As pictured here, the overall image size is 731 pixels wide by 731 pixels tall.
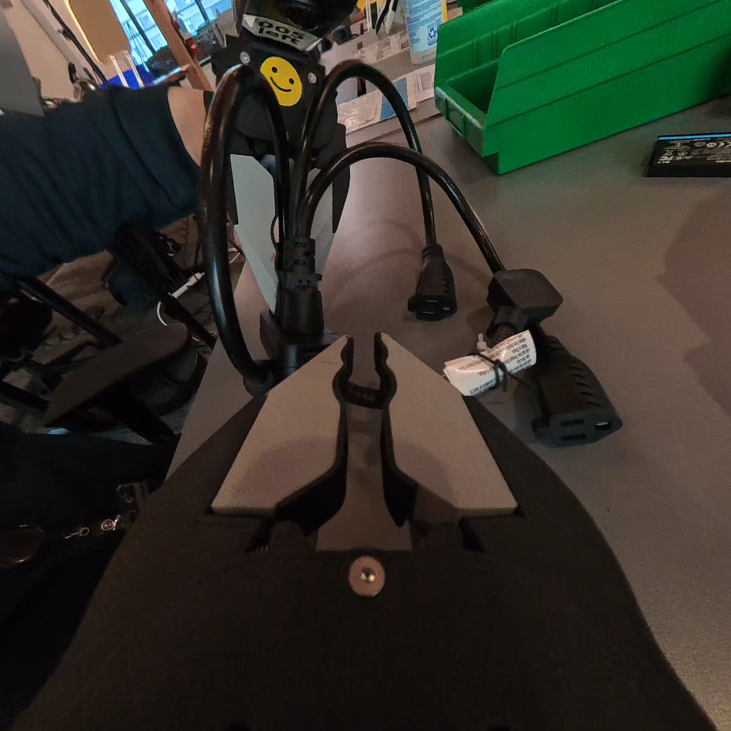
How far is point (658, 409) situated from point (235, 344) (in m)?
0.207

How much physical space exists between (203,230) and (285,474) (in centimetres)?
8.8

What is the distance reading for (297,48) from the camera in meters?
0.185

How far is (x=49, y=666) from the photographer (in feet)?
0.733

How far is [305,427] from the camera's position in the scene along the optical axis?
83 mm

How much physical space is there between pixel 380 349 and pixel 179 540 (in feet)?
0.292

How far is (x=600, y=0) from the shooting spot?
0.362 m

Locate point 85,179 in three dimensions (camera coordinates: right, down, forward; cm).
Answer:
(-24.3, -16.2, 26.6)

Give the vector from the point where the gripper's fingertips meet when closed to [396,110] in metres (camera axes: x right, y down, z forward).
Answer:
(0.023, -0.170, 0.069)

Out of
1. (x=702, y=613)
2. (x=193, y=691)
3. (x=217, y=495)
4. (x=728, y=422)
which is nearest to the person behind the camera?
(x=193, y=691)

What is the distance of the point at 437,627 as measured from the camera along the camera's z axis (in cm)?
4.4

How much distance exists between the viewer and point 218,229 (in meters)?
0.107

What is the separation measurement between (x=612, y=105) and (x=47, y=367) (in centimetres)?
219.3

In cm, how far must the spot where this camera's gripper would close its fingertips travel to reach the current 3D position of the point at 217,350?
20.3

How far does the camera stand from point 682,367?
0.164 metres

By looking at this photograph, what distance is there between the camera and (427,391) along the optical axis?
9.7 centimetres

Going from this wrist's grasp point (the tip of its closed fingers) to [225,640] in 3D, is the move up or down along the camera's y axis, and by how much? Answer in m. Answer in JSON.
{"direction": "down", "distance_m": 0.053}

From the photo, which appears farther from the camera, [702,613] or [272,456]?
[702,613]

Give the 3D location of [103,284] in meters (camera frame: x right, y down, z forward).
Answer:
(-2.061, -0.637, 2.414)

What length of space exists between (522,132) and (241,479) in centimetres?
37.8

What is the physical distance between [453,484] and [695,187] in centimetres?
32.9

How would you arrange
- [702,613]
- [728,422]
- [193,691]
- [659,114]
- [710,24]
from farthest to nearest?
[659,114] > [710,24] > [728,422] > [702,613] > [193,691]

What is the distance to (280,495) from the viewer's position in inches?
2.59

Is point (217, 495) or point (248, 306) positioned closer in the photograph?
point (217, 495)

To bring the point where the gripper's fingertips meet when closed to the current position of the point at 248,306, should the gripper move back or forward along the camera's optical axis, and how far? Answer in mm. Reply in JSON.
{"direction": "forward", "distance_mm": 175}

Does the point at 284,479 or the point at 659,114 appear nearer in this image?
the point at 284,479

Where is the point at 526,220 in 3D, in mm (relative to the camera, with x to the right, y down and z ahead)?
(142, -128, 271)
